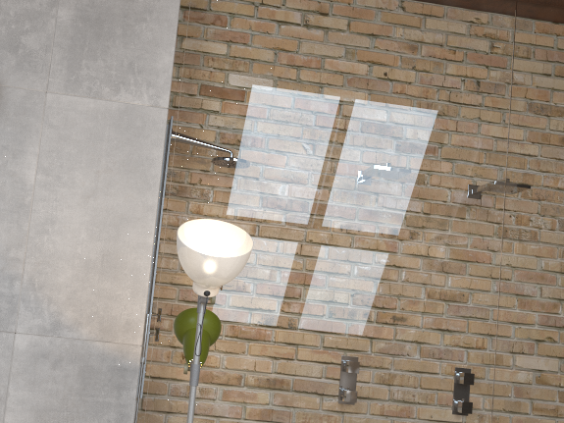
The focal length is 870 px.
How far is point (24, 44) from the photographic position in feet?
13.2

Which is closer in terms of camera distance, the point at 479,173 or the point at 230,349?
the point at 230,349

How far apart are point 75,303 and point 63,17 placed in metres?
1.36

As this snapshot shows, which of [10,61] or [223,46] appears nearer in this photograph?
[223,46]

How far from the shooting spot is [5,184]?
12.9 feet

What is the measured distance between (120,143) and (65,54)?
0.50m

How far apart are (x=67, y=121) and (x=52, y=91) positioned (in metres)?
0.16

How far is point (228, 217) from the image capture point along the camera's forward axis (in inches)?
137

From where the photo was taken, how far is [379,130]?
3.68 metres

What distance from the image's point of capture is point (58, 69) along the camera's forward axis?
159 inches

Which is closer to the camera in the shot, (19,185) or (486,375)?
(486,375)

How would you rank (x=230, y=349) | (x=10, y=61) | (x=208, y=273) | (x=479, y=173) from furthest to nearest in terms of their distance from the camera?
(x=10, y=61) → (x=479, y=173) → (x=230, y=349) → (x=208, y=273)

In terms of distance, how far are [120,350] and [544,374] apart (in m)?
1.84

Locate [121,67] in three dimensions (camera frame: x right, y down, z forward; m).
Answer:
(-0.77, -0.69, 4.11)

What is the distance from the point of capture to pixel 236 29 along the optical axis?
3598mm

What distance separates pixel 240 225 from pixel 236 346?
485mm

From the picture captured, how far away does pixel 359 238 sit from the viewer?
3598mm

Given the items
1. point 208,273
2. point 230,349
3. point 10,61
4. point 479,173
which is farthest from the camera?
point 10,61

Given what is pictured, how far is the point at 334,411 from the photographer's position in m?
3.48

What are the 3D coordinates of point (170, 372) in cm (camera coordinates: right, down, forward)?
(-44, 63, 336)

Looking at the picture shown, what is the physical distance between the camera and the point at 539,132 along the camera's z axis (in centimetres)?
384

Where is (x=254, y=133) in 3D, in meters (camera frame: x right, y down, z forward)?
(-0.11, -0.32, 3.56)

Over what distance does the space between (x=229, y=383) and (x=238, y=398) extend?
72 mm
